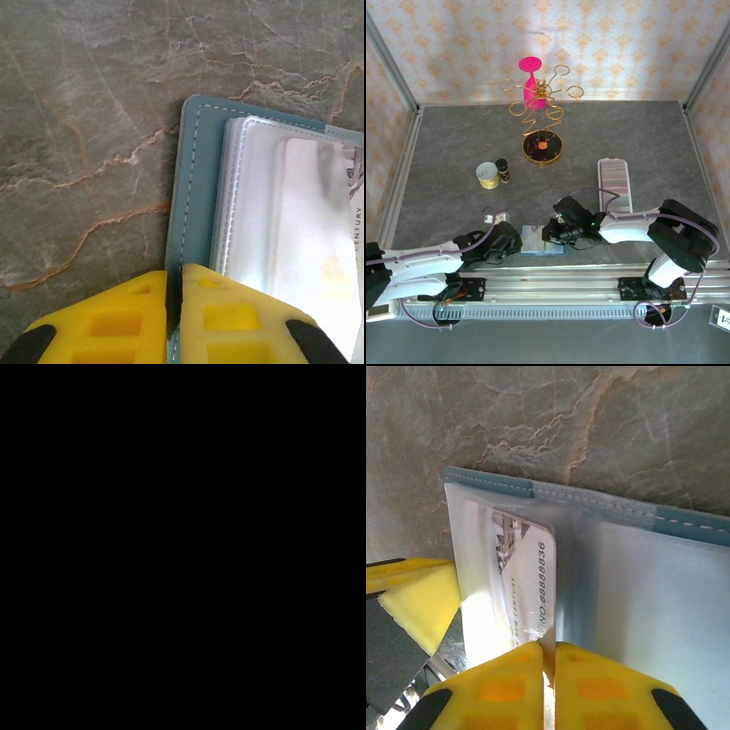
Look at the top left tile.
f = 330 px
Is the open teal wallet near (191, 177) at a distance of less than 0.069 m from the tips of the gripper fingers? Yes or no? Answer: yes
